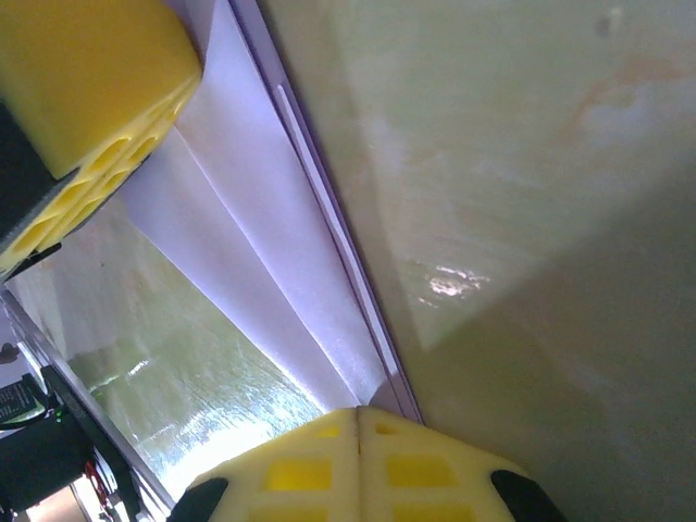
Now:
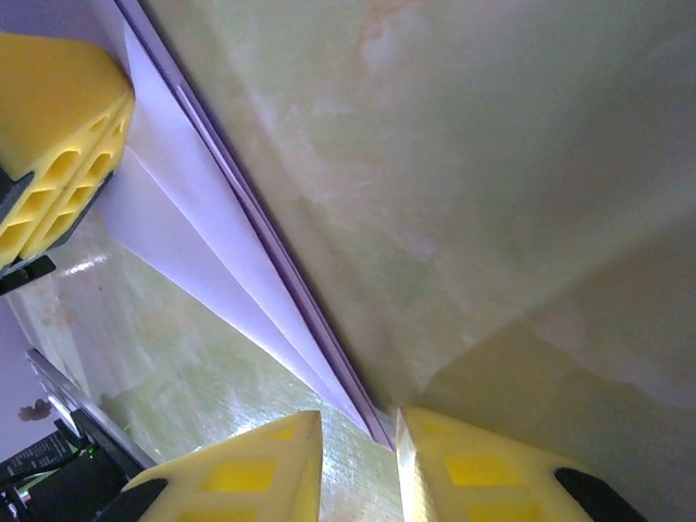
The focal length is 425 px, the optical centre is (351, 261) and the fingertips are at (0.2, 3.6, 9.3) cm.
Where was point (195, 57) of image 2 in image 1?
[304, 56]
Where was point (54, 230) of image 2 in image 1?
[77, 217]
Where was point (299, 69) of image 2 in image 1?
[466, 110]
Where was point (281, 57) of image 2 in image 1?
[439, 88]
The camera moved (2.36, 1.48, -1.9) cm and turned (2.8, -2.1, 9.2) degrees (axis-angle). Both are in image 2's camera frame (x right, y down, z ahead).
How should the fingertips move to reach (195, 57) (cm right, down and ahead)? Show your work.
Match in image 1: (304, 56)
Lens distortion: small
With the camera's turn undone = (304, 56) rotated by (-2.8, 2.1, -9.2) degrees = (291, 90)
Parallax in x = 291 - 195 = 96 px
Pixels from centre = 291 - 351 = -60 px
Depth = (focal length * move right - pixels from centre * move ahead) / parallax = (425 * 2.36 - (-60) * (-1.9)) / 96 = (1003 - 114) / 96 = 889 / 96 = 9.3 cm
Right of the camera = (x - centre x) * depth / focal length = (195 - 351) * 9.3 / 425 = -3.4 cm
Down from the camera = (y - centre y) * depth / focal length = (57 - 261) * 9.3 / 425 = -4.5 cm
From the fingertips = (right, down, depth) - fingertips = (-3.4, -4.5, 9.3) - (0.2, 3.6, 9.3) = (-3.6, -8.1, 0.0) cm
Would the fingertips close on that exact spot? no
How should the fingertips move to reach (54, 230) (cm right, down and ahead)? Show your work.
Match in image 1: (77, 217)
Lens distortion: small
With the camera's turn undone = (77, 217) rotated by (-2.8, 2.1, -9.2) degrees = (97, 281)
Parallax in y = 281 - 230 = 51 px
Pixels from centre = 281 - 261 = 20 px
Depth = (focal length * move down - pixels from centre * move ahead) / parallax = (425 * 1.48 - 20 * (-1.9)) / 51 = (629 - (-38)) / 51 = 667 / 51 = 13.1 cm
Right of the camera ≈ -9.3 cm
Down from the camera ≈ -1.0 cm
From the fingertips = (right, down, depth) - fingertips = (-9.3, -1.0, 13.1) - (0.2, 3.6, 9.3) = (-9.5, -4.6, 3.8) cm
Would the fingertips close on that exact spot? no
